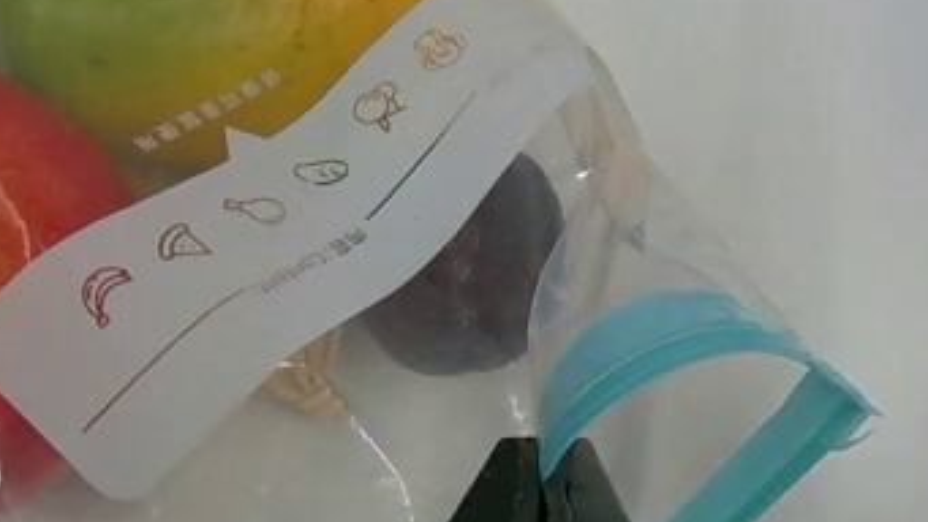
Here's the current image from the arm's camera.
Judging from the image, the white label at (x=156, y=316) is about 11.0 centimeters long.
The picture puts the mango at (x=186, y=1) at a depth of 18.5 centimeters.
